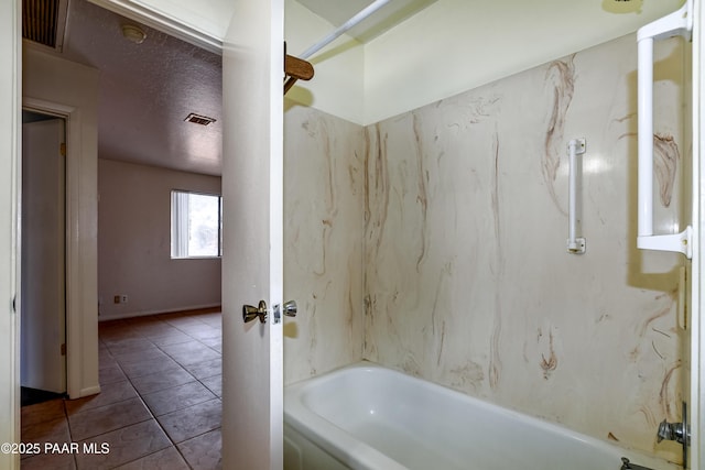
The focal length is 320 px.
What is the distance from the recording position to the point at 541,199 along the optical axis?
1.29 meters

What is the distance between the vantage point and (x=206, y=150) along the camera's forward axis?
14.0 ft

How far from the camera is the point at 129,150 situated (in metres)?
4.26

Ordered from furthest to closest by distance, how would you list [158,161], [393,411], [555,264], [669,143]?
[158,161], [393,411], [555,264], [669,143]

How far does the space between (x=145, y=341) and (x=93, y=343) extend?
53.8 inches

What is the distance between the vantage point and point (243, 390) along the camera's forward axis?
3.66 feet

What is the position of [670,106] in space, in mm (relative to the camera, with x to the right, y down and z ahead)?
(1012, -410, 1016)

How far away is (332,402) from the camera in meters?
1.68

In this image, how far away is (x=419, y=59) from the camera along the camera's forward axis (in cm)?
172

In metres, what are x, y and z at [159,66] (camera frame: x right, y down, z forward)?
(-1.38, -1.20, 2.27)

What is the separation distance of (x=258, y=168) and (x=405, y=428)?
4.87 feet

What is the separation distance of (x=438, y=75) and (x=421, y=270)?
1.01 metres

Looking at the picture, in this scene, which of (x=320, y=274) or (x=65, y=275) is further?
(x=65, y=275)

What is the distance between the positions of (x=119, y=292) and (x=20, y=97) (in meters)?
4.65

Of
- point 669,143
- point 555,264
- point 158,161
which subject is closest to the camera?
point 669,143

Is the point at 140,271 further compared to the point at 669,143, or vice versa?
the point at 140,271

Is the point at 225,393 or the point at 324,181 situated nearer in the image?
the point at 225,393

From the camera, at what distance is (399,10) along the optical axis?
1.71 m

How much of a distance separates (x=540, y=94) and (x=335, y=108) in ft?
3.40

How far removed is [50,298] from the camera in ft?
7.92

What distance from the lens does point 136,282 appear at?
194 inches

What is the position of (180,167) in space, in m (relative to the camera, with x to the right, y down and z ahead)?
(-2.81, -1.09, 5.20)

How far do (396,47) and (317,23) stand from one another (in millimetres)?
458
